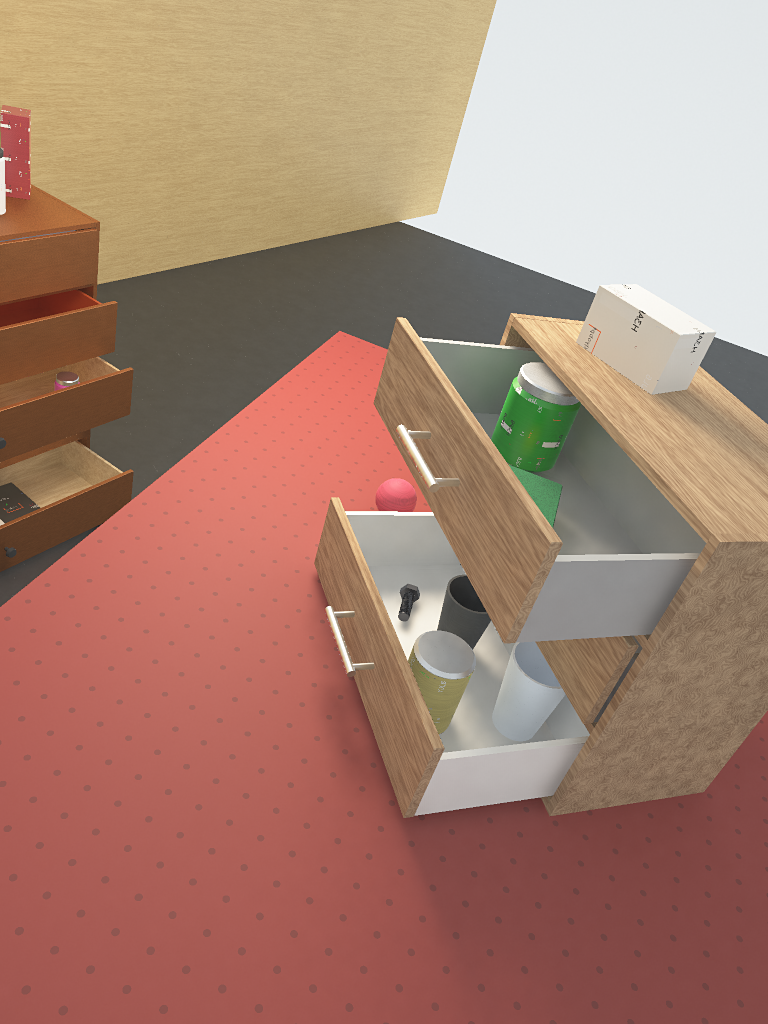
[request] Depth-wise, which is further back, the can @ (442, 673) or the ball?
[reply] the ball
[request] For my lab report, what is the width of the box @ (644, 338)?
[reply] 9.8 cm
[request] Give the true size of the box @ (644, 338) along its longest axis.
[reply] 14.2 cm
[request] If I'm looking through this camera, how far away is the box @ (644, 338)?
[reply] 93.0 cm
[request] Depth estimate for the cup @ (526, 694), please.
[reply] 95.2 cm
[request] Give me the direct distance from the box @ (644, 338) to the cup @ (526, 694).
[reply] 42.6 cm
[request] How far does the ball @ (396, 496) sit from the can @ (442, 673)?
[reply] 43.1 cm
